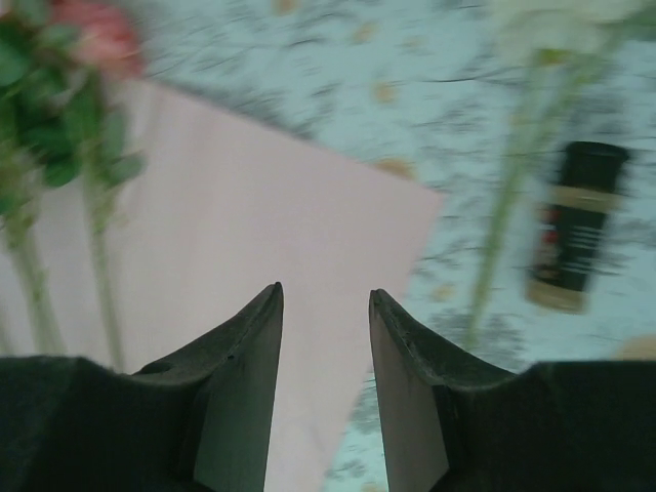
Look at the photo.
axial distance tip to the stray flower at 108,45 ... 9.1 in
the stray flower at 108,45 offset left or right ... left 6.7 in
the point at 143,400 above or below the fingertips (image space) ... below
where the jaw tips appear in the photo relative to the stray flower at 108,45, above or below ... below
